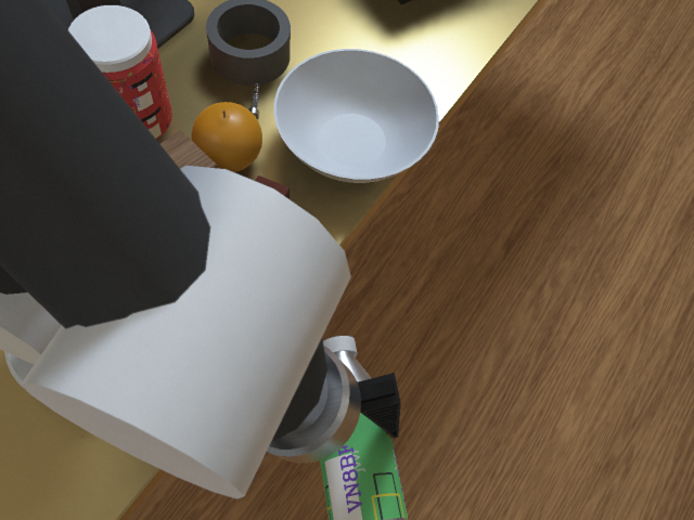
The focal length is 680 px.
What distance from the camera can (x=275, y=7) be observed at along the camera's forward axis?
845 mm

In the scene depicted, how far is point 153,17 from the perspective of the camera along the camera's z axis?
2.860 ft

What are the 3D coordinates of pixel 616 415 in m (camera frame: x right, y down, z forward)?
(0.653, 0.377, 1.642)

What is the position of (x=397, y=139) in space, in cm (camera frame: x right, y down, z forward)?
(6.1, -14.6, 81.5)

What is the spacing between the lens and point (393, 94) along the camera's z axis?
0.825 m

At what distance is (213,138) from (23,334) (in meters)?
0.320

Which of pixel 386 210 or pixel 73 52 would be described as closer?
pixel 73 52

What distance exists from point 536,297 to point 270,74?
1.152 metres

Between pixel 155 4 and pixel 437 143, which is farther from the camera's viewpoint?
pixel 437 143

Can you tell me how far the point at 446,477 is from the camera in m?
1.542

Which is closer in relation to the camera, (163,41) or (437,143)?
(163,41)

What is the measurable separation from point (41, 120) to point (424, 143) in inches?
22.85

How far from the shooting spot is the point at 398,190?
189.3 cm

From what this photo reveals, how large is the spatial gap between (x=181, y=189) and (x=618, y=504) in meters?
1.559

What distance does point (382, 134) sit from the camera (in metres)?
0.822

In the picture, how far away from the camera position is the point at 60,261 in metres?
0.247

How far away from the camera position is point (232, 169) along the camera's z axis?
75.2 cm
